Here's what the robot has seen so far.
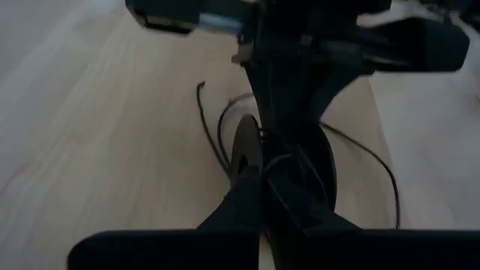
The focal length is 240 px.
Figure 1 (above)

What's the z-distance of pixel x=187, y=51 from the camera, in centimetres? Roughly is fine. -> 19 centimeters
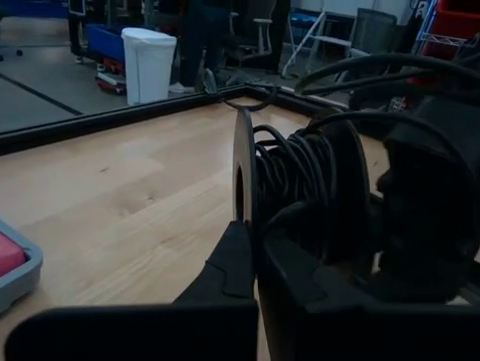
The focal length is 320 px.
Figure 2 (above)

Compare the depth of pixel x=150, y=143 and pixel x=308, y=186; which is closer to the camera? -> pixel x=308, y=186
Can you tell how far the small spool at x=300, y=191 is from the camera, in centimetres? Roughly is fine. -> 12 centimeters
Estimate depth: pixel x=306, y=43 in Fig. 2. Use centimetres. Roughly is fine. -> 492 centimeters
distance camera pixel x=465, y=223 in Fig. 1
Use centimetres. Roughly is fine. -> 17 centimeters
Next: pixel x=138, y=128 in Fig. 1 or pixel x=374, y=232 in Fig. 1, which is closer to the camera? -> pixel x=374, y=232 in Fig. 1
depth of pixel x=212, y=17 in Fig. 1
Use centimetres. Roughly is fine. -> 11 centimeters
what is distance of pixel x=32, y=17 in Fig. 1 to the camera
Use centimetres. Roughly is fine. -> 17 centimeters
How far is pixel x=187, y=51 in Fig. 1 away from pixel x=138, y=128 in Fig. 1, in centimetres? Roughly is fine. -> 8 centimeters
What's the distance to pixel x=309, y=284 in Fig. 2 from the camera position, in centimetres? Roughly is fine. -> 7 centimeters
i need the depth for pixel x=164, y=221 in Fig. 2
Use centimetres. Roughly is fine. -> 28 centimeters
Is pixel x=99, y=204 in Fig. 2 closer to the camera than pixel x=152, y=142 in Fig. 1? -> no
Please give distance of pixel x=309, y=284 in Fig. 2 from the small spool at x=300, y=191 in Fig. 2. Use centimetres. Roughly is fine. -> 6 centimeters
